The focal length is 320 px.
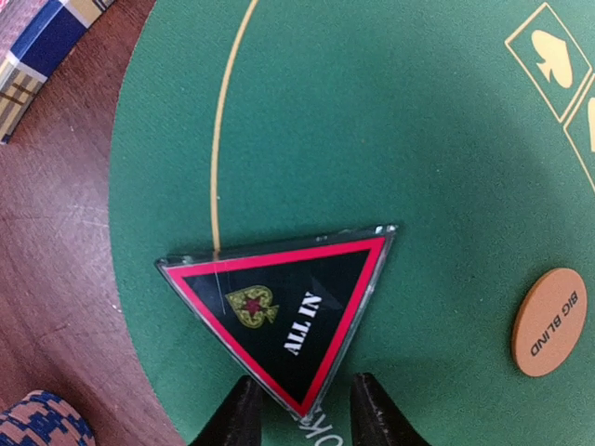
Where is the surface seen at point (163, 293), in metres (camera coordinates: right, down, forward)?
(-0.043, 0.022, 0.090)

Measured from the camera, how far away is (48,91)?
0.085m

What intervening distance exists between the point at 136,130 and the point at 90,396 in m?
0.101

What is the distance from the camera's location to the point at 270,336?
0.276ft

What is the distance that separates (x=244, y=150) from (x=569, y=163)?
5.27 inches

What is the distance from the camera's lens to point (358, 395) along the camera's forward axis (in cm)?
8.1

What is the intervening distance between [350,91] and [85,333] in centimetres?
12.3

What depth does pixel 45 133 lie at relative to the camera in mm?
86

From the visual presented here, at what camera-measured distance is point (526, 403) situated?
0.341ft

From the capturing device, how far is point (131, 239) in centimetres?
8.9

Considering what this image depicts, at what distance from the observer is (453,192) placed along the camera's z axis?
0.316ft

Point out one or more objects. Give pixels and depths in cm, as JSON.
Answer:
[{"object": "orange BIG BLIND button", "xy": [549, 322], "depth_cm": 10.0}, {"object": "green mat", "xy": [372, 111], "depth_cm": 9.3}]

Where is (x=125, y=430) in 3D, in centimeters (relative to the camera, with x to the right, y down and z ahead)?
(-7.0, 8.3, 9.1)

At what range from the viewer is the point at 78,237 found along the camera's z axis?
8.8 centimetres

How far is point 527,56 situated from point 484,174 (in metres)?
0.063
